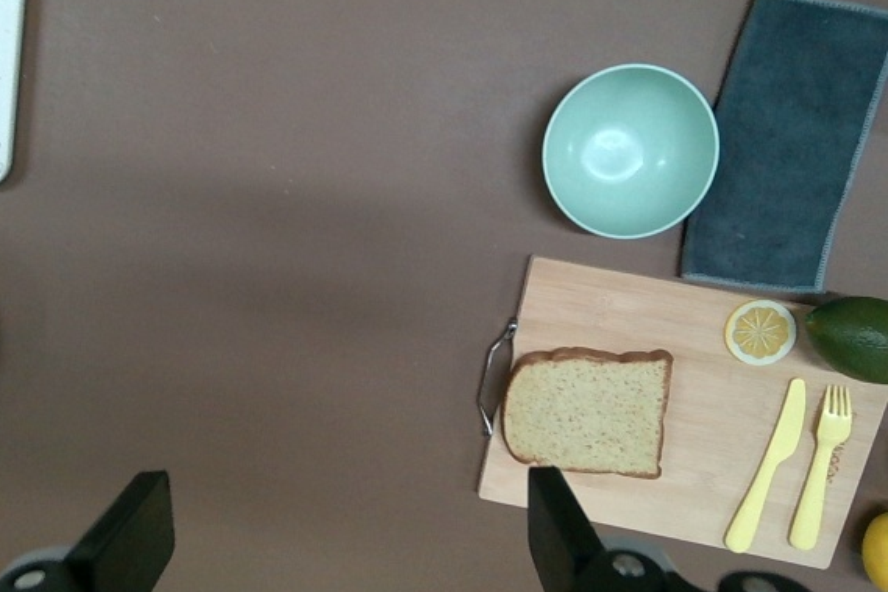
Prompt: If the camera pans steadily, which direction, right or left, makes the lemon slice at 760,331 drop out of view soonest?
Response: left

Prompt: If the frame were rotated by one half-turn, where would the lemon slice at 760,331 sit relative to the plain brown bread slice at 584,410, left or right?
Response: left

Prompt: With the plain brown bread slice at 584,410 in the right hand and the lemon slice at 760,331 in the left, each pinched across its width, which hand has the smaller gap between its fingers, left arm or right arm?
Response: left arm

Prompt: Would making a life-size cutout of the plain brown bread slice at 584,410 as large as the lemon slice at 760,331 really is require scaling it up?
Response: no

